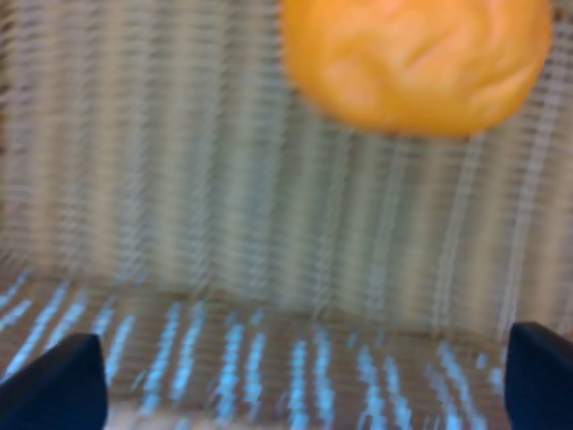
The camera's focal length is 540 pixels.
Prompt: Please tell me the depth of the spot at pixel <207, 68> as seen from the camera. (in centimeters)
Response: Depth: 21.5cm.

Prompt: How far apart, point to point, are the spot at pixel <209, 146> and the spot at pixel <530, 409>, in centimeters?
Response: Somewhere around 15.4cm.

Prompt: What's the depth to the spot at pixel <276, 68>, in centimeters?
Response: Looks like 21.5cm.

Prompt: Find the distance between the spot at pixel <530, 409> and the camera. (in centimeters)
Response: I'd estimate 10.8cm.

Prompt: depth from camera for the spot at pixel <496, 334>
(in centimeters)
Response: It's 23.6cm away.

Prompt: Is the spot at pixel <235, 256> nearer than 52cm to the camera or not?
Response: yep

